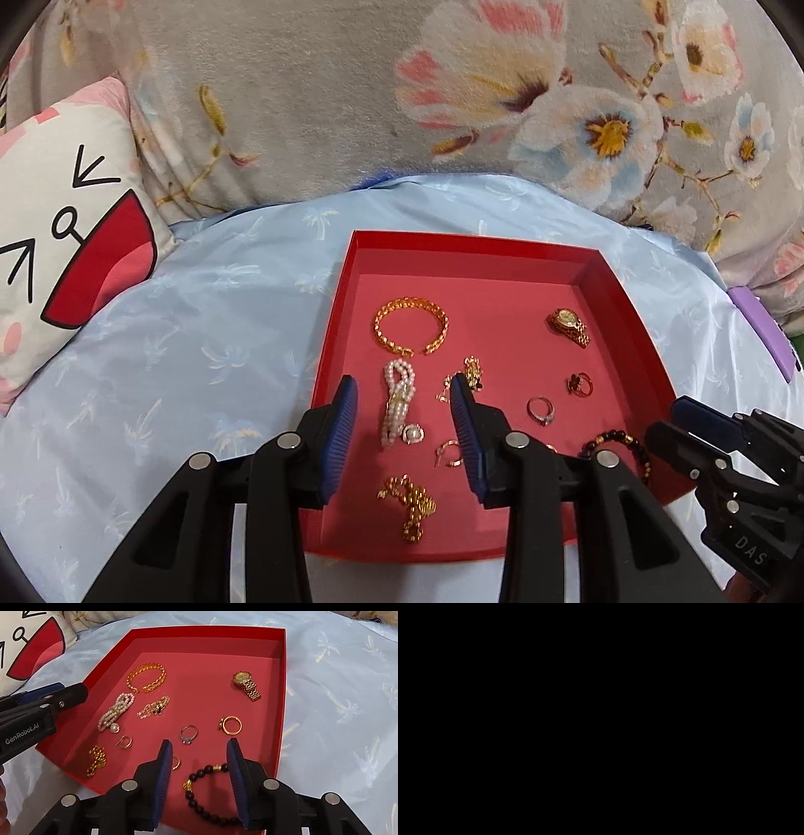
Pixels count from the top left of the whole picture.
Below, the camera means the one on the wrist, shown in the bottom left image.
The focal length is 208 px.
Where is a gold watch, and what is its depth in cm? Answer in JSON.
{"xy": [246, 684], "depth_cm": 23.2}
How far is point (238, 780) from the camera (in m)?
0.087
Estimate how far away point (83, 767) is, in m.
0.207
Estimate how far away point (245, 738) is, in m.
0.202
